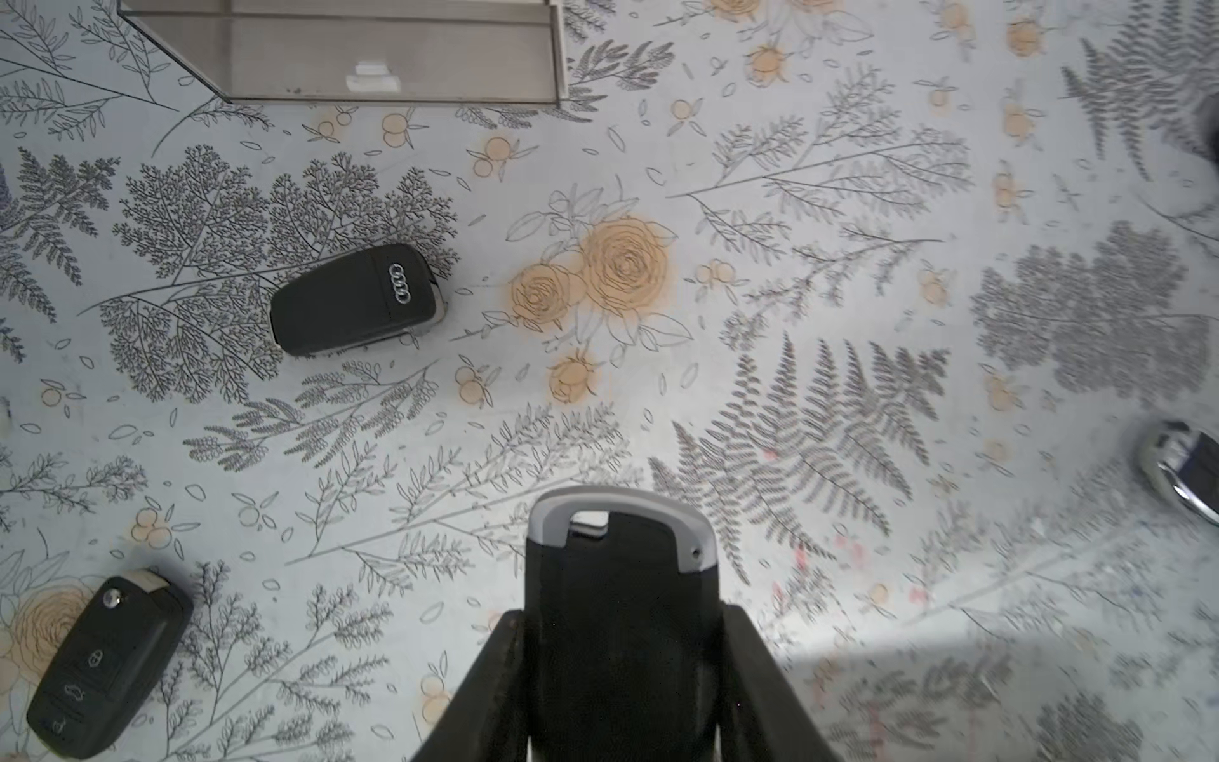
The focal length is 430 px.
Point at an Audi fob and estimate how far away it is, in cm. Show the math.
Pixel: (370, 297)
Endpoints: (270, 316), (435, 282)
Size in pixels = sqrt((435 - 270)^2 + (316 - 282)^2) = 168 px
Physical size: about 6.8 cm
Depth = focal length * physical size / size in pixels = 430 * 6.8 / 168 = 17.4 cm
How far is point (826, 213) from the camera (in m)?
0.211
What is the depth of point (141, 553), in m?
0.183
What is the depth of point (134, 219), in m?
0.188
